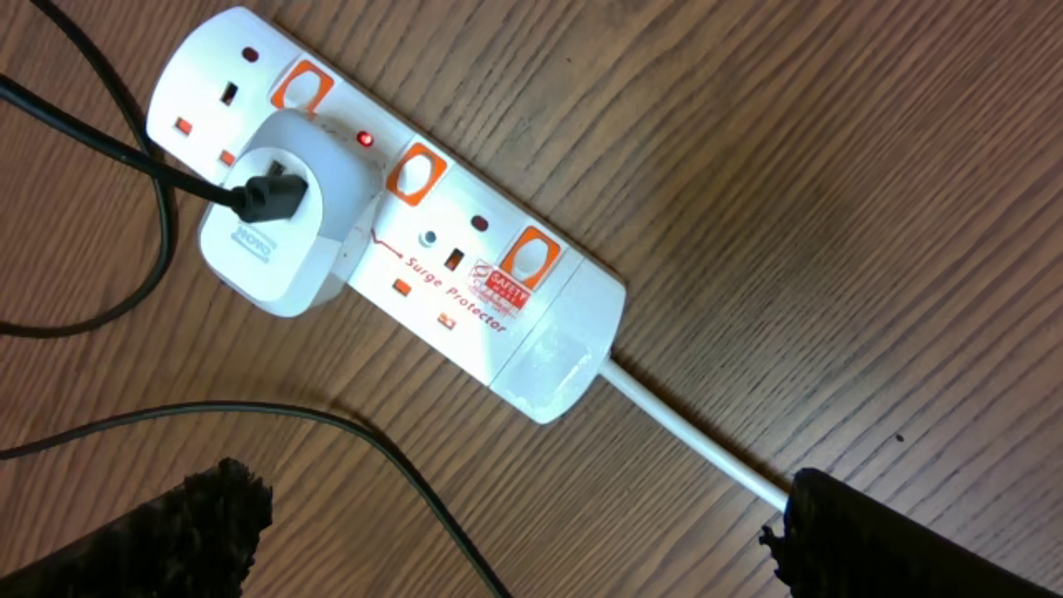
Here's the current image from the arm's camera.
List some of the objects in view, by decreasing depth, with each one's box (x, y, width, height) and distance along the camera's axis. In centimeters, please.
white power strip: [148, 8, 639, 502]; 20.7 cm
white plug adapter: [199, 110, 185, 207]; 18.2 cm

